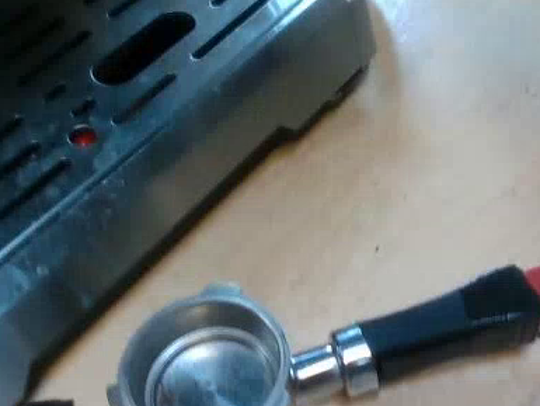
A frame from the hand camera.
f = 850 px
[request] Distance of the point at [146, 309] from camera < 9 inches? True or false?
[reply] False.
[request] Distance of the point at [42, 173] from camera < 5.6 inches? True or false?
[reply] False.
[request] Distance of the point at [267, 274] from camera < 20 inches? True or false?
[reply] True.
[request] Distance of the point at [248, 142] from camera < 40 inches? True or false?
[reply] True.
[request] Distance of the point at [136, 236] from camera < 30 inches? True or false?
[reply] True.
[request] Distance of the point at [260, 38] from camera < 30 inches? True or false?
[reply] True.
